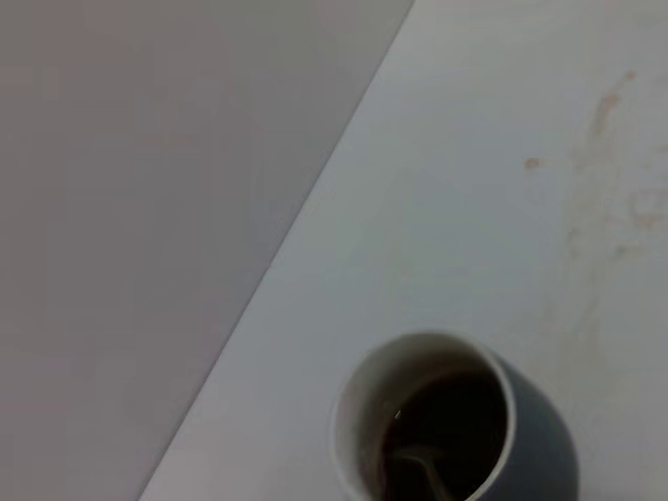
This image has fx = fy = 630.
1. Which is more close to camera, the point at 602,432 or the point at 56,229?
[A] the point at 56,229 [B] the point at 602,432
B
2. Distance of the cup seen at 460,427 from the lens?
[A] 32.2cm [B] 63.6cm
A
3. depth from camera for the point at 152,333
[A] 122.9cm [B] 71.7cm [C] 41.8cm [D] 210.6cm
C
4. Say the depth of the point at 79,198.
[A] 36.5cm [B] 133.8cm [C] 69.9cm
A
